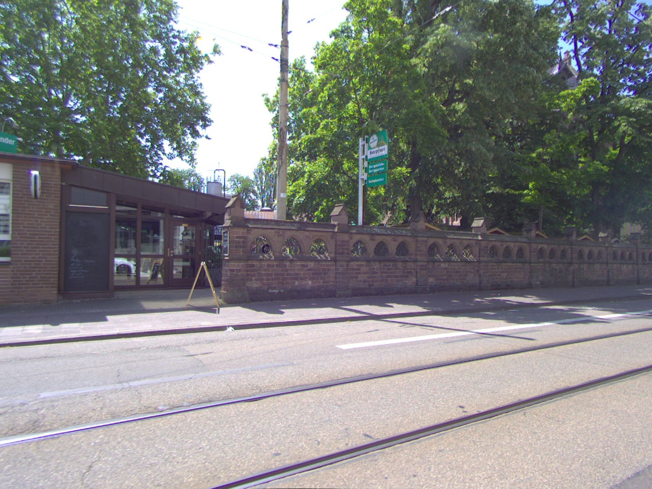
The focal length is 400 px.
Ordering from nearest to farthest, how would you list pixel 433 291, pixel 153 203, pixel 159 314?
pixel 159 314
pixel 153 203
pixel 433 291

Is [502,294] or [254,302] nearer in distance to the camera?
[254,302]

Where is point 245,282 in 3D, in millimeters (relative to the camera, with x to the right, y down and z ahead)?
(-2231, 1010, 10972)

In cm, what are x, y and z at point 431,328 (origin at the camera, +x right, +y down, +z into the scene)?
(212, 163, 823)

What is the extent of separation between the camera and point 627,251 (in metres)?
24.3

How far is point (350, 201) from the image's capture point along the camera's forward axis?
15629mm

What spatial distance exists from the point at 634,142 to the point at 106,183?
33.7 m

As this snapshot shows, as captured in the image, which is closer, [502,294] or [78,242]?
[78,242]

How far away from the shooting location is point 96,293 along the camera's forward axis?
10176mm

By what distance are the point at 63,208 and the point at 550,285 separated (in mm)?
19323

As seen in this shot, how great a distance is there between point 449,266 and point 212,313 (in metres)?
10.1

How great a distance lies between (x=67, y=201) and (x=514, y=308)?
12.7 metres

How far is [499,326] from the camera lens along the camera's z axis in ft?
28.6

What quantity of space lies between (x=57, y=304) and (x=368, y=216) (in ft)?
37.5

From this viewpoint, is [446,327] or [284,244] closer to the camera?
[446,327]

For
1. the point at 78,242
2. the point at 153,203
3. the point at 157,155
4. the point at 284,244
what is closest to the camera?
the point at 78,242

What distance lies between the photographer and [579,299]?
15778 millimetres

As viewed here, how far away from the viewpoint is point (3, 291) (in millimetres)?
8896

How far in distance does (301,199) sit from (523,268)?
10582 mm

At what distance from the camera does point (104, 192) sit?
12063 mm

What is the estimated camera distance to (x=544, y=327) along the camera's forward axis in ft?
28.4

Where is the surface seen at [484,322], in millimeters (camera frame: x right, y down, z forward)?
(3541, 1678, 9224)

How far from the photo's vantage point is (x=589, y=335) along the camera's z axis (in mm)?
7973
